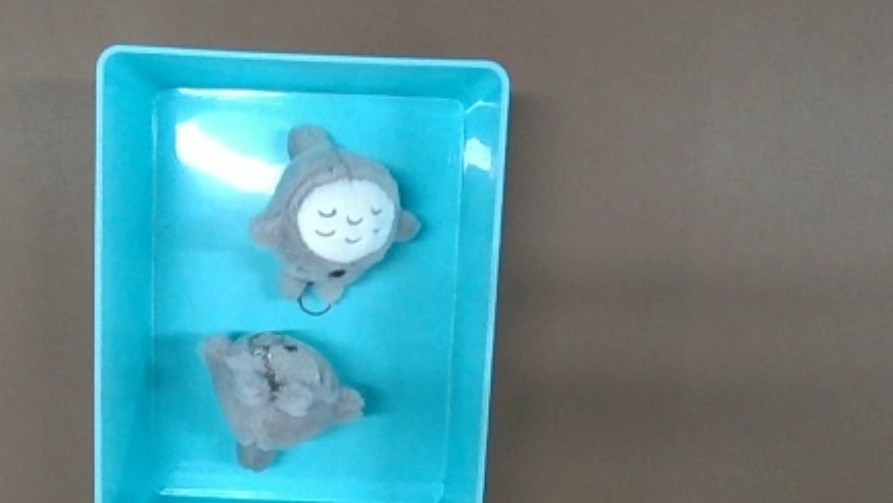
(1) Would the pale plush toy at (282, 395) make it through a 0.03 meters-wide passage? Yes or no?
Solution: no
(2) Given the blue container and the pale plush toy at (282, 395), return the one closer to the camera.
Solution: the pale plush toy
